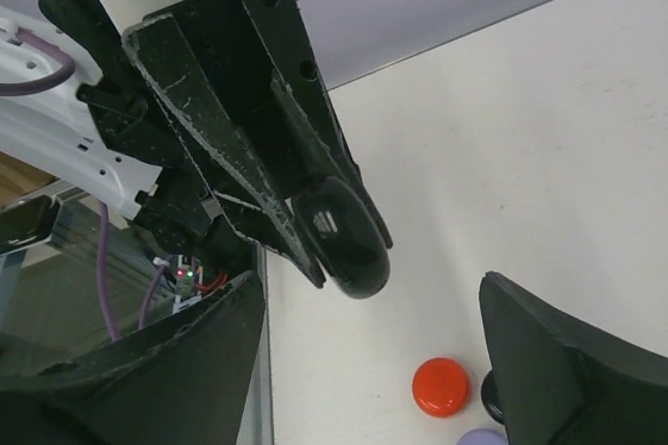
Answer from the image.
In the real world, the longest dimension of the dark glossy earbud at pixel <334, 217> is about 44 mm.
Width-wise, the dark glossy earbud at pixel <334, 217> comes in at 21 mm.
